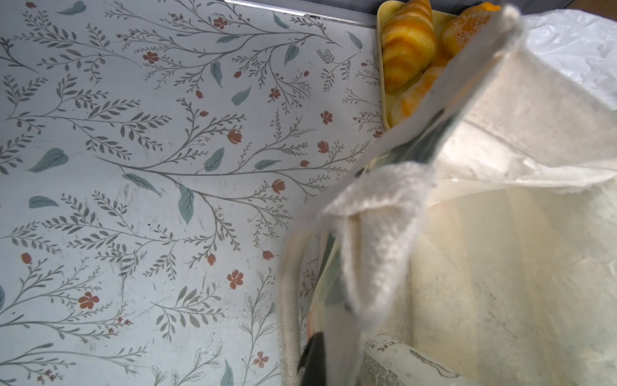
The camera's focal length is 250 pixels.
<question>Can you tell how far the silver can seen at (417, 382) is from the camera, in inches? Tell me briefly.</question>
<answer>The silver can seen at (417, 382) appears at a camera distance of 7.3 in.</answer>
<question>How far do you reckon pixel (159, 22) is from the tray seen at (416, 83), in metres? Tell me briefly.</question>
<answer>The estimated distance from the tray seen at (416, 83) to pixel (159, 22) is 0.325 m.</answer>
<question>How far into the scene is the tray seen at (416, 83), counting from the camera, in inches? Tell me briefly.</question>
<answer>In camera coordinates, the tray seen at (416, 83) has a depth of 12.9 in.</answer>
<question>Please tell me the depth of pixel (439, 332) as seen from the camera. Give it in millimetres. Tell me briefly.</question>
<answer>Along the camera's viewing axis, pixel (439, 332) is 243 mm out.</answer>
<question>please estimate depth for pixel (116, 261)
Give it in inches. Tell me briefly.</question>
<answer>From the lens, pixel (116, 261) is about 10.1 in away.</answer>
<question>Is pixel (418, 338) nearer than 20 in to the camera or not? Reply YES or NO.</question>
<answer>YES</answer>
